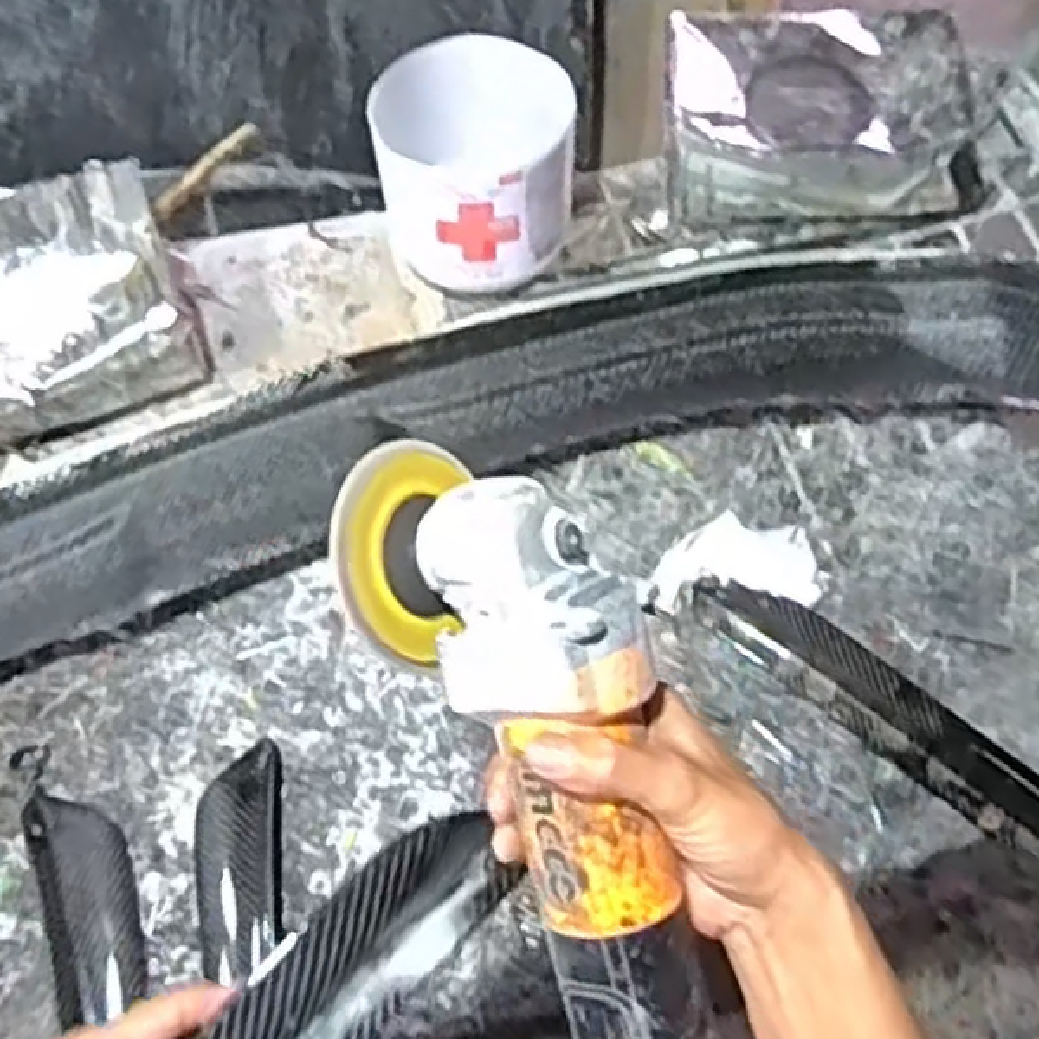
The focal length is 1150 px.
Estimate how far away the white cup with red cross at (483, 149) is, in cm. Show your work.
Edges: (471, 32), (471, 296)
Real size ≈ 20.8 cm
Size in pixels = 296 - 32 = 264 px
Distance = focal length × real size / size in pixels = 1150 × 20.8 / 264 = 90.6 cm
